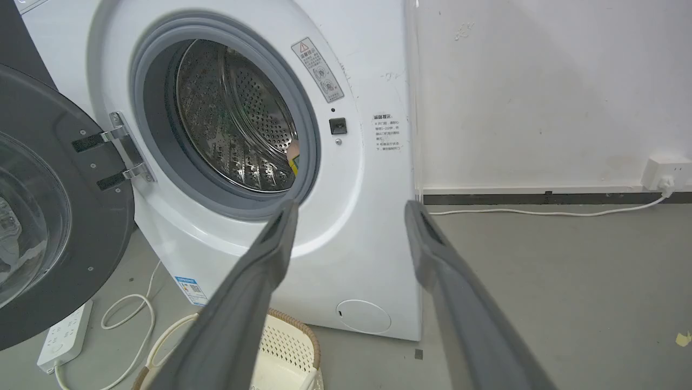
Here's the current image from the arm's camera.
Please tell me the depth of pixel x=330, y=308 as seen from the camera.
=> 55.7 centimetres
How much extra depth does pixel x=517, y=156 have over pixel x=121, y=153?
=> 31.4 centimetres
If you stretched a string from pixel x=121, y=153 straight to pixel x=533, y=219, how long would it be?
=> 108.8 centimetres
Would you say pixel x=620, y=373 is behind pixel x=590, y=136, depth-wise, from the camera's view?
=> no
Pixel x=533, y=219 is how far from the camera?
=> 82.0 centimetres
